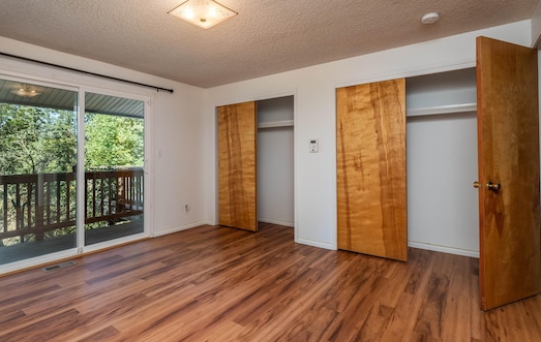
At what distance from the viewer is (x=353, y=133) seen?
3.49 m

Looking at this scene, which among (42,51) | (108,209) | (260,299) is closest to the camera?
(260,299)

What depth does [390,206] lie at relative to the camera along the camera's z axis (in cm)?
331

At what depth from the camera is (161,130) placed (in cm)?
420

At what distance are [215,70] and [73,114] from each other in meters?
1.88

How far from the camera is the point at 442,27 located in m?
2.76

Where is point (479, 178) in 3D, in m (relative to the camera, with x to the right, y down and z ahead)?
(1.60, 0.05, 2.28)

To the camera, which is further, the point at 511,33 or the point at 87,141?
the point at 87,141

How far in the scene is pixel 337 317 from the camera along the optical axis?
211cm

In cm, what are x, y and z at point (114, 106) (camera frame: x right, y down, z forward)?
(-213, -87, 365)

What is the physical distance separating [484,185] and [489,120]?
503mm

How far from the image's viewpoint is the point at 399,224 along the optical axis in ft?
10.7

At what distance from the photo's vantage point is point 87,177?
11.1ft

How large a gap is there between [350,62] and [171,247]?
3290 mm

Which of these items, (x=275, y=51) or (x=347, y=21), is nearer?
(x=347, y=21)

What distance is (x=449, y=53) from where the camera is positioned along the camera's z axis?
2981mm

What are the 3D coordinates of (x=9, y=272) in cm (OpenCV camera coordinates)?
(-266, 103, 271)

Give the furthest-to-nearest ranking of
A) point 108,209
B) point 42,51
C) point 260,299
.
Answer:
point 108,209 → point 42,51 → point 260,299

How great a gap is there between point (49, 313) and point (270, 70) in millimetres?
3575

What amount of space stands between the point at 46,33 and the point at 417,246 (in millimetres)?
4812

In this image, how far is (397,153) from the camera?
3.25 m

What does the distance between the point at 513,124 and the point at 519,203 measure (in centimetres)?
63

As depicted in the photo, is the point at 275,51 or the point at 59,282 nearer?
the point at 59,282
